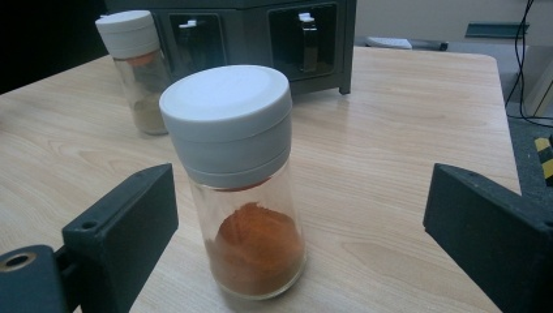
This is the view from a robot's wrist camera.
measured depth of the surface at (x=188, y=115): 0.12 metres
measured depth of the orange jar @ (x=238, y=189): 0.14 metres
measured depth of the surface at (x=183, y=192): 0.28 metres
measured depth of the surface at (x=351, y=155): 0.30 metres
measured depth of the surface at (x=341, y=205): 0.25 metres
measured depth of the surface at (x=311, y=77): 0.38 metres
